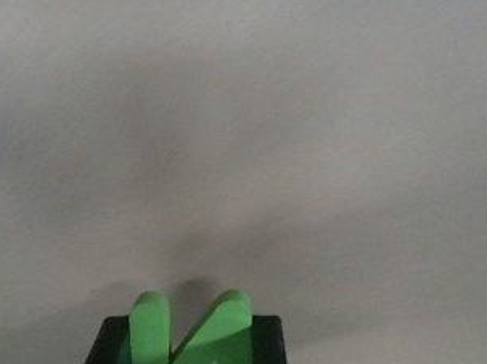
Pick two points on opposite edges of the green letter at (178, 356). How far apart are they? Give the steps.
True size ≈ 2.9 cm
Endpoints: (132, 356), (251, 356)
Size in pixels = 251 - 132 = 119 px
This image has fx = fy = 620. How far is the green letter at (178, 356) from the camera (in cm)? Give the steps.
Distance = focal length × true size / size in pixels = 620 × 2.9 / 119 = 15.1 cm
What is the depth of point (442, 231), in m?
0.17
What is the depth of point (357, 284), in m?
0.17
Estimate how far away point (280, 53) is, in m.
0.16
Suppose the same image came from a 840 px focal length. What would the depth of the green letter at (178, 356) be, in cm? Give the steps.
Distance = focal length × true size / size in pixels = 840 × 2.9 / 119 = 20.5 cm
